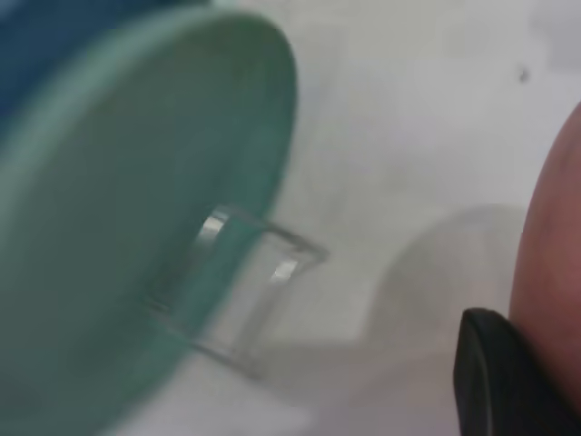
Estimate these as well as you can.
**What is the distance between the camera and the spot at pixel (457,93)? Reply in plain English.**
The estimated depth of the spot at pixel (457,93) from the camera is 36.1 centimetres.

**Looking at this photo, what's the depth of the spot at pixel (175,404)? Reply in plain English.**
Along the camera's viewing axis, the spot at pixel (175,404) is 32.4 centimetres out.

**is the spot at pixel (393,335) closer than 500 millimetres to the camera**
Yes.

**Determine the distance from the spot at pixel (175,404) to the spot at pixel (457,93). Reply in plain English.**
The Euclidean distance from the spot at pixel (175,404) to the spot at pixel (457,93) measures 26.0 centimetres.

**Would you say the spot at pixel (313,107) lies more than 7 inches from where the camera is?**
Yes.

